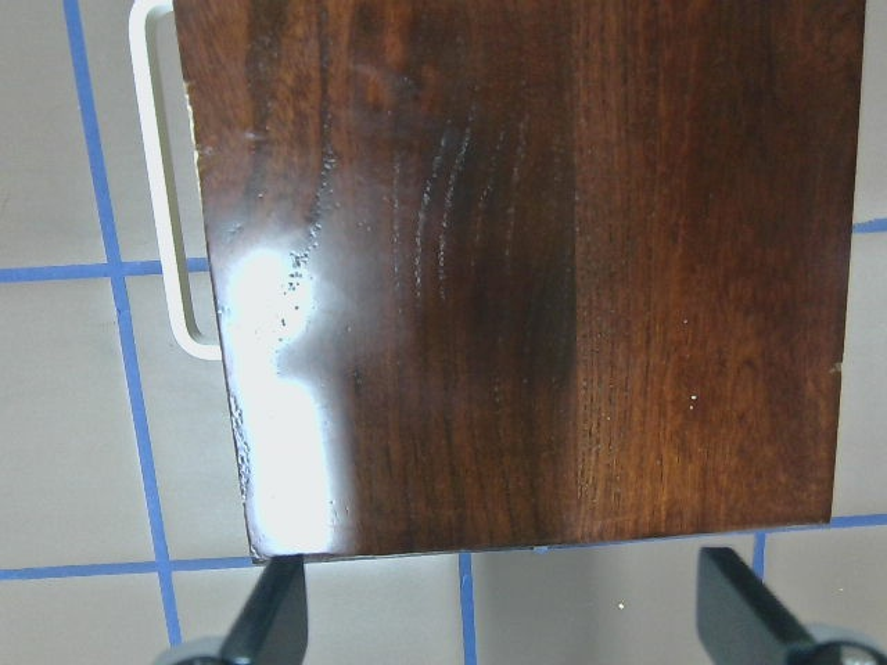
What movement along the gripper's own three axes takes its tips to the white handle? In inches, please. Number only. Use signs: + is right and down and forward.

[-6.0, -2.1, +7.0]

